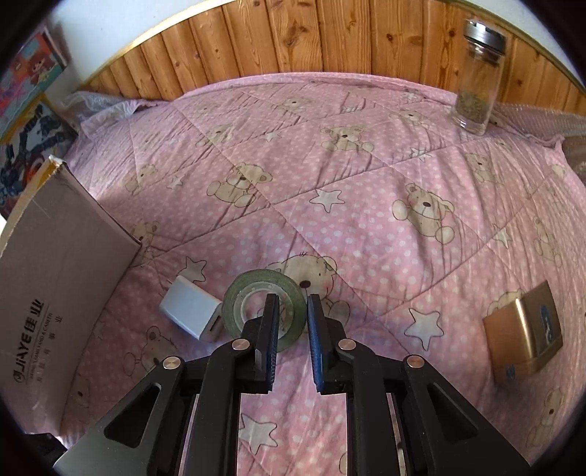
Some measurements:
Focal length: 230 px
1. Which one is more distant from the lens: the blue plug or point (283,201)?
There isn't a blue plug in this view.
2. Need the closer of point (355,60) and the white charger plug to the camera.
That's the white charger plug.
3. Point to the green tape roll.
(253,286)
